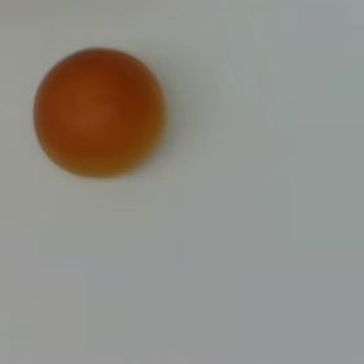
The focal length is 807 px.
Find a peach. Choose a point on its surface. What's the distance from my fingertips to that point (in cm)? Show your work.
Where the fingertips would meet: at (239, 289), depth ~ 12.0 cm
Peach: at (100, 110), depth ~ 38.0 cm
Forward = object depth - fingertip depth = 38.0 - 12.0 = 26.0 cm
Right of the fingertips ~ -5.5 cm
Down from the fingertips ~ -1.7 cm
Straight-line distance = sqrt(forward**2 + right**2 + down**2) = sqrt(26.0**2 + (-5.5)**2 + (-1.7)**2) = 26.6 cm
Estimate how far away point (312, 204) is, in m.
0.407
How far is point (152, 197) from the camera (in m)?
0.410
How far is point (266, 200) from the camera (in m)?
0.409
